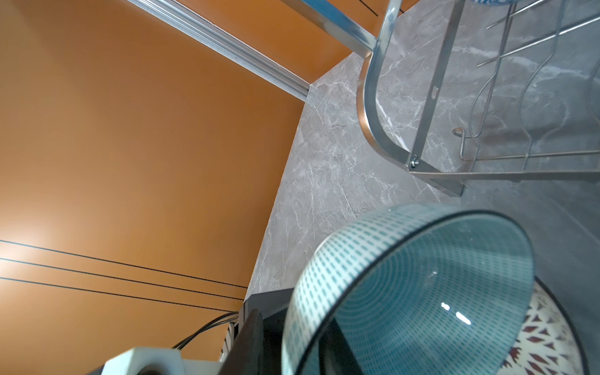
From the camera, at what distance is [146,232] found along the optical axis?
0.604 meters

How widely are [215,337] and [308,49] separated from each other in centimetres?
81.6

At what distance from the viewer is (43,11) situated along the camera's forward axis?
50.8 cm

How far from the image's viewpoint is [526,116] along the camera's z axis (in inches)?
8.54

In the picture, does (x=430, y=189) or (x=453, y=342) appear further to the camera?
(x=430, y=189)

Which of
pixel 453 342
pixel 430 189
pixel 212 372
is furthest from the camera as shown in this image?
pixel 430 189

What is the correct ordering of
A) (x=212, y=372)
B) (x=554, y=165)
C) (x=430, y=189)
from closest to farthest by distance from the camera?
1. (x=212, y=372)
2. (x=554, y=165)
3. (x=430, y=189)

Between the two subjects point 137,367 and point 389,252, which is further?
point 137,367

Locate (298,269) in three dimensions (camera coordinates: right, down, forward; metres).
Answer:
(-0.004, 0.153, 0.466)

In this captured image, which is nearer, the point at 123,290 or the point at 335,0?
the point at 335,0

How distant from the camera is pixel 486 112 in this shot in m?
0.247

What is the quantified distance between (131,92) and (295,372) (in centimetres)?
73.2

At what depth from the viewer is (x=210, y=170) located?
672 millimetres

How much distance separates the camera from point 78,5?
535 mm

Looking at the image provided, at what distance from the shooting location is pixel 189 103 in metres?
0.645

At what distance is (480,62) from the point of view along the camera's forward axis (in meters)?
0.272

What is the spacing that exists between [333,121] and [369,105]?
34.0cm

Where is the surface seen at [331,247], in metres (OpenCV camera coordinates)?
(0.011, 0.020, 0.085)

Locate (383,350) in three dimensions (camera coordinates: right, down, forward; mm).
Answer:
(44, 80, 126)

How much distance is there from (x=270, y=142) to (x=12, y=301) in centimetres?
70.9

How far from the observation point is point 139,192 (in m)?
0.596

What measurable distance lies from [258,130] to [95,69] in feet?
1.400

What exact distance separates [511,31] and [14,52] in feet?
2.930
